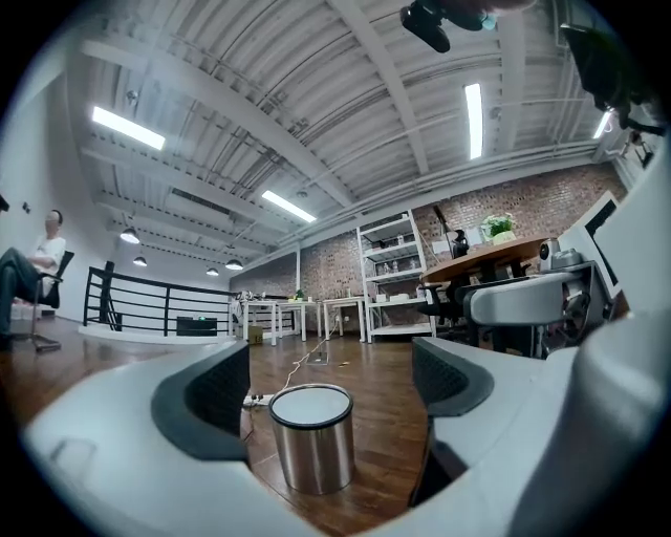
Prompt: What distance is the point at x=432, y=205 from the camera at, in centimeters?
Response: 270.9 cm from the camera.

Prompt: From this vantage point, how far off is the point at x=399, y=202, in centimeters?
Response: About 314.4 cm.

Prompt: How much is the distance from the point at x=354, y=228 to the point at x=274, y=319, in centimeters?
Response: My estimate is 261.7 cm.

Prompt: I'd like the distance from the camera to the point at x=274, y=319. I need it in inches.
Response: The camera is 98.8 in from the point at x=274, y=319.

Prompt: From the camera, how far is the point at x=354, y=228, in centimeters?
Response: The camera is 367.2 cm from the point at x=354, y=228.

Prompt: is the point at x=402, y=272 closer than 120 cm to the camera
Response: no

